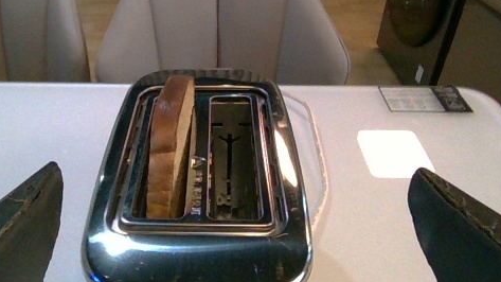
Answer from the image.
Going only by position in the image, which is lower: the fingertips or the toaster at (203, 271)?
the toaster at (203, 271)
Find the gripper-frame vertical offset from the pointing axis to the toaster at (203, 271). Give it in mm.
down 154
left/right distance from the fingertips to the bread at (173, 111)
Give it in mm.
left 28
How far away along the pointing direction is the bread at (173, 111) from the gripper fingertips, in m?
0.184
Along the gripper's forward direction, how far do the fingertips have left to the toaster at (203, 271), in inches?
3.4
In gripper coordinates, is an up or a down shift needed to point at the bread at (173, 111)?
down
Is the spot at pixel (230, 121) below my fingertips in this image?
no
